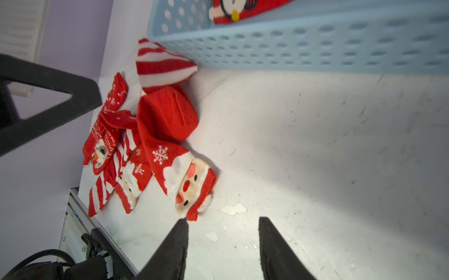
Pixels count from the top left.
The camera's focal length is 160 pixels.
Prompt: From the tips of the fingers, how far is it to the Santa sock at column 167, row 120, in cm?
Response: 16.8 cm

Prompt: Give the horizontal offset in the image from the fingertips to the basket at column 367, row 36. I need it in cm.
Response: 8.4 cm to the right

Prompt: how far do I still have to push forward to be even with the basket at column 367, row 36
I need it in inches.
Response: 1.7 in

